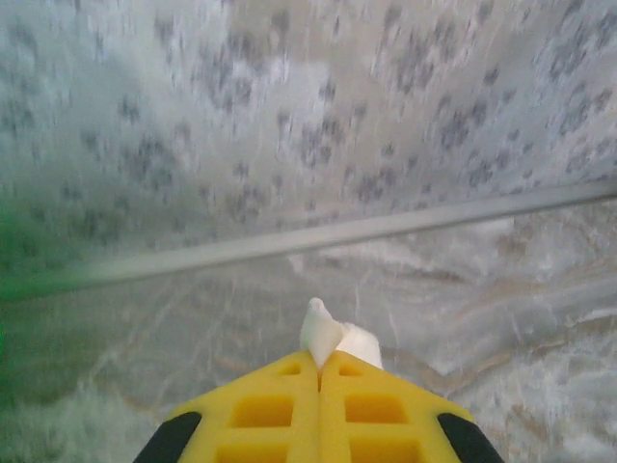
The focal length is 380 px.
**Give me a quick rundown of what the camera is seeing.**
Two yellow gripper fingers are closed at the bottom of the frame, with a small white tuft at their tips. Behind them is a marbled grey surface, then a pale strip and a material with a grey floral pattern. There's also a green blur along the left edge.

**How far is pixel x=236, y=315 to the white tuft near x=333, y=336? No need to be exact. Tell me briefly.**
I'd say 0.23 m.

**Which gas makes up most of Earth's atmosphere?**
Nitrogen

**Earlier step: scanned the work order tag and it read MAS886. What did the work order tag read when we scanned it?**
The work order tag read MAS886.

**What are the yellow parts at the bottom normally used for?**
Gripping and holding objects

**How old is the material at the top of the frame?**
Can't tell from a photo

